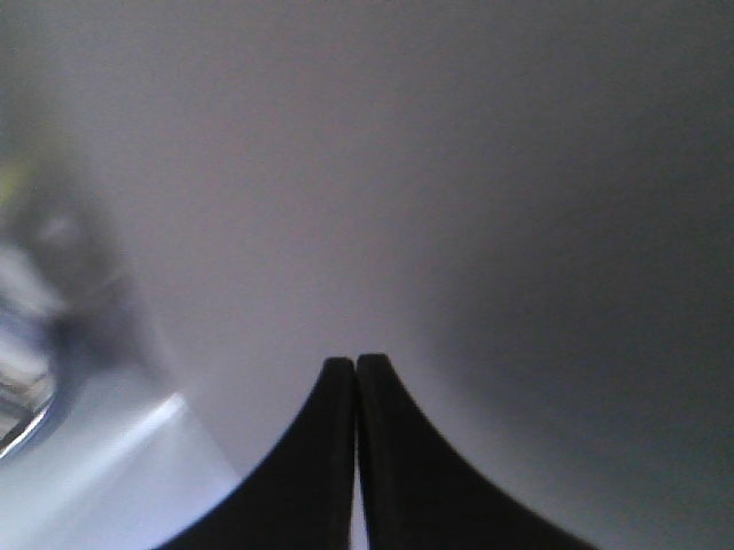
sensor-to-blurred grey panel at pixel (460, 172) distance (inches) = 4.0
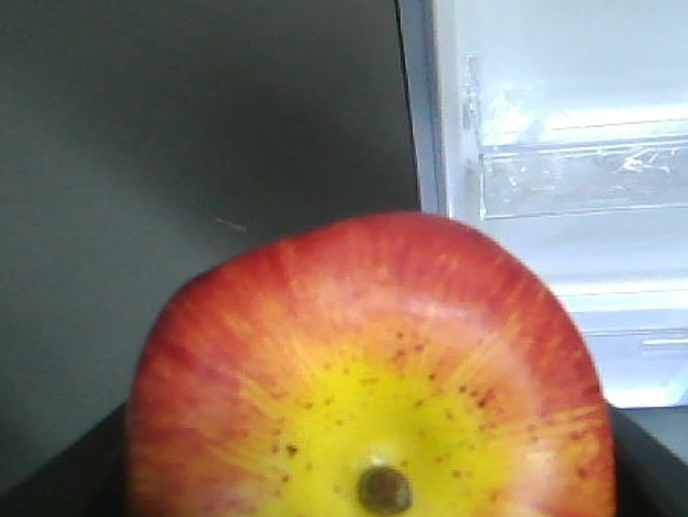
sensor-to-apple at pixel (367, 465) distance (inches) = 3.4
